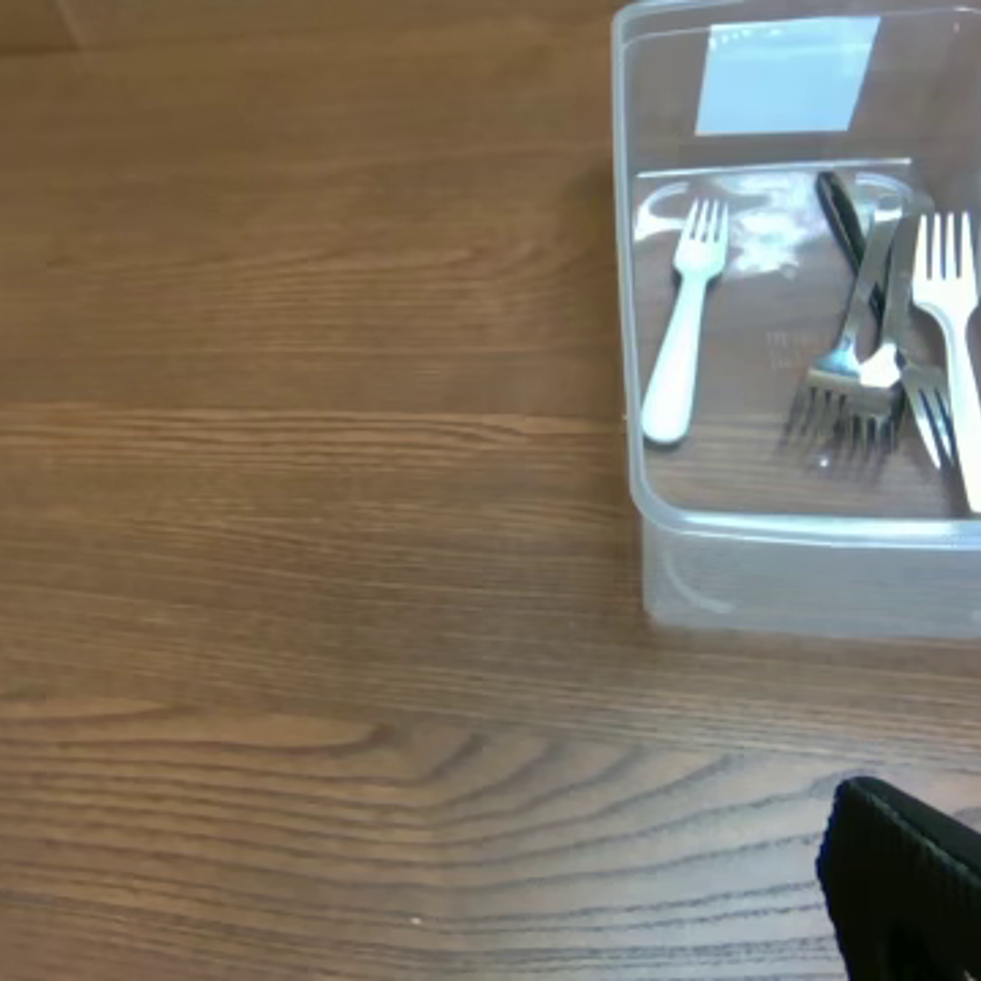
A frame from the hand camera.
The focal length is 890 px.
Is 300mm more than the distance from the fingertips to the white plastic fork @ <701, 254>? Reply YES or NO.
NO.
